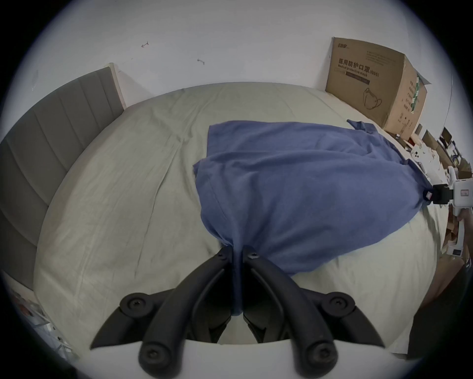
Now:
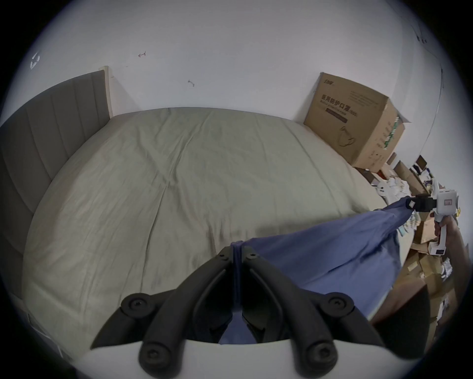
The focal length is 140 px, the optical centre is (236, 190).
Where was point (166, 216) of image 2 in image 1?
[180, 172]
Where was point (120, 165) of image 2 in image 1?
[131, 138]
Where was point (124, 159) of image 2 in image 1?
[136, 132]
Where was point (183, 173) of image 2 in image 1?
[201, 130]
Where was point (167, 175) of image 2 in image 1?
[183, 134]
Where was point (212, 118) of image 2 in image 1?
[228, 88]
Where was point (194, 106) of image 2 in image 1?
[208, 83]
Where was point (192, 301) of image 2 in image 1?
on the gripper
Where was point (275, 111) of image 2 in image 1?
[293, 80]
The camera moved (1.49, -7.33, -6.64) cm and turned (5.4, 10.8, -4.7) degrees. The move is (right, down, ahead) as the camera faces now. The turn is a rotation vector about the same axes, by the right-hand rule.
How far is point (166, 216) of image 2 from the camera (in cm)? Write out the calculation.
Same point in image 1: (180, 172)
Lens distortion: too large to triangulate
Depth ≈ 26.3 cm
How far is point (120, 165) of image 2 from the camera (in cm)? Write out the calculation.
Same point in image 1: (131, 138)
Lens distortion: too large to triangulate
Depth ≈ 33.3 cm
